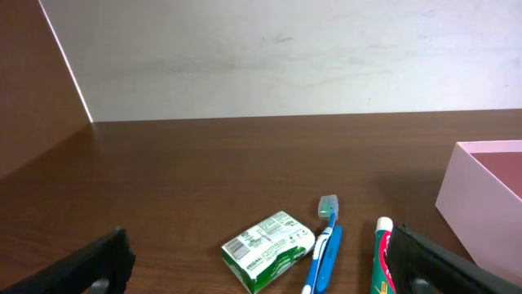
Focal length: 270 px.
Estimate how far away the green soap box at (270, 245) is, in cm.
28.0
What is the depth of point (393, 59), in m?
0.541
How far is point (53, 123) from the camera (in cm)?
60.5
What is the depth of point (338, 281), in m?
0.259
